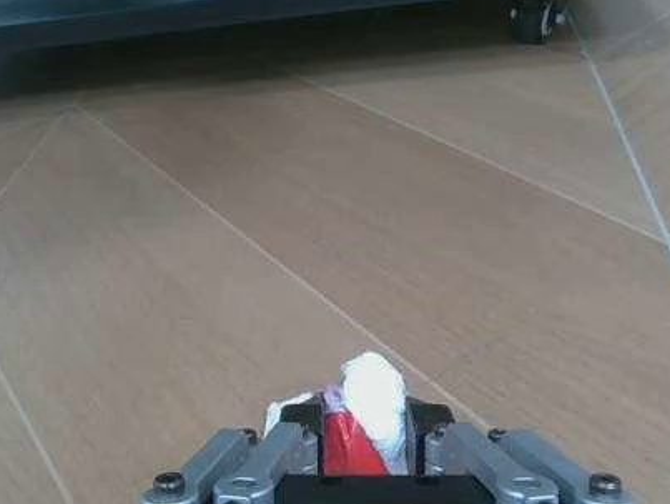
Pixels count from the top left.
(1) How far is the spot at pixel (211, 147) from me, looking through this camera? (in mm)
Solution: 445
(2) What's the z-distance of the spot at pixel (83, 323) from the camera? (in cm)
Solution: 32.8
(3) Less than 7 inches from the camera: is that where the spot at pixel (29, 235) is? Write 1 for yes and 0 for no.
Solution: 0
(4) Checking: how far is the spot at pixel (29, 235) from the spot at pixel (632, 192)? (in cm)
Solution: 35.0
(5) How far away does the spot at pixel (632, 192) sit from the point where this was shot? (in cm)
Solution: 34.9
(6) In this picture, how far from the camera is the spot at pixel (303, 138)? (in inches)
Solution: 17.2
